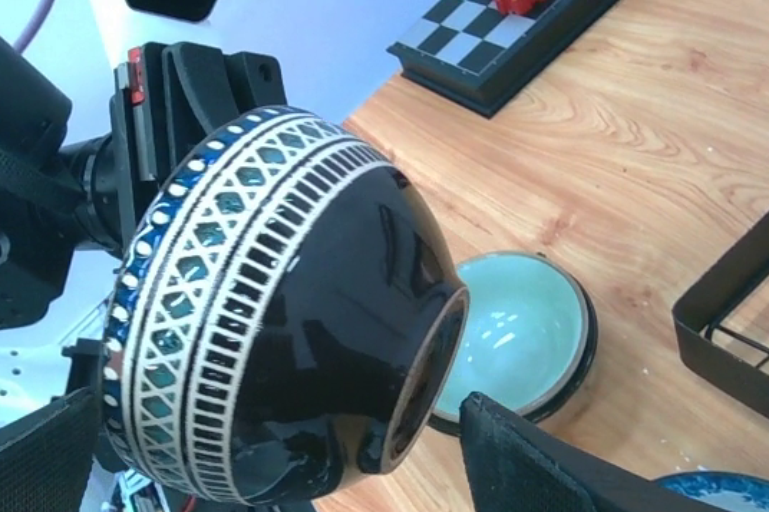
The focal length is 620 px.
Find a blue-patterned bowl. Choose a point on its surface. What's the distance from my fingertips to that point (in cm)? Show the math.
Where the fingertips would meet: pixel (278, 404), depth ~ 14.9 cm
Blue-patterned bowl: pixel (289, 304), depth ~ 12.5 cm
Ahead = object depth - fingertip depth = 12.5 - 14.9 = -2.4 cm
Right of the fingertips ~ 0.3 cm
Down from the fingertips ~ -2.3 cm
Straight-line distance = sqrt(ahead**2 + right**2 + down**2) = sqrt((-2.4)**2 + 0.3**2 + (-2.3)**2) = 3.3 cm
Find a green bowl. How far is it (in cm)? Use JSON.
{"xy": [525, 354], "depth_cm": 39.6}
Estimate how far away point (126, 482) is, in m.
0.60
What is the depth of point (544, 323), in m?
0.39
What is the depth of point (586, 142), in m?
0.51
